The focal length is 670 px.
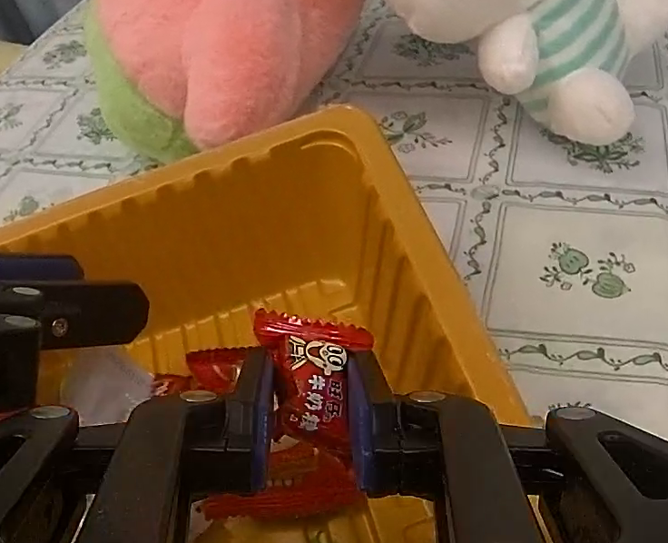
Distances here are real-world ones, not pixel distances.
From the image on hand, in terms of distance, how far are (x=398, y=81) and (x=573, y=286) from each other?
18.1 centimetres

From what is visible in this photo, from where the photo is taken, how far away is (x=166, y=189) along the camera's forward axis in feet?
0.834

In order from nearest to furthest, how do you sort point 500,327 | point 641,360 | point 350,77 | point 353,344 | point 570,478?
point 570,478 → point 353,344 → point 641,360 → point 500,327 → point 350,77

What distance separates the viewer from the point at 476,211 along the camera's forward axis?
12.13 inches

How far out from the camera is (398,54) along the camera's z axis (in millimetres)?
413

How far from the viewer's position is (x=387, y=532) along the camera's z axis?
0.717 feet

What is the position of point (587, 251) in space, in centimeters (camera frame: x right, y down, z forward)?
(10.9, -0.7, 27.9)

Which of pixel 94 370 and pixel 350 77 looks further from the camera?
pixel 350 77

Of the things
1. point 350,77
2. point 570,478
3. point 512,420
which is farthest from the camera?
point 350,77

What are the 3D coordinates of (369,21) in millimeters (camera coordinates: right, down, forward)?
(26, -171, 445)

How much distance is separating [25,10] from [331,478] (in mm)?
1184

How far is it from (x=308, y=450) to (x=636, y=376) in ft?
0.409

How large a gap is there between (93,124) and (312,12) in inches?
7.70

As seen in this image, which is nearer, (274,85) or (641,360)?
(641,360)

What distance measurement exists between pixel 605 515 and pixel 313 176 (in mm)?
207

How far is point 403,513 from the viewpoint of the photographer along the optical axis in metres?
0.222

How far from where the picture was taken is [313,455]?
0.218 metres

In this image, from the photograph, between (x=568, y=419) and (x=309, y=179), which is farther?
(x=309, y=179)

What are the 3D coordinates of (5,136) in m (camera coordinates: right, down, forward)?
(-0.234, -0.092, 0.438)

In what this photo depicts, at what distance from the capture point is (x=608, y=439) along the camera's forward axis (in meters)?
0.084

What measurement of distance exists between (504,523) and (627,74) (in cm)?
35.2

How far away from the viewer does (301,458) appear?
0.218 meters

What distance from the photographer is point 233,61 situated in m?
0.266
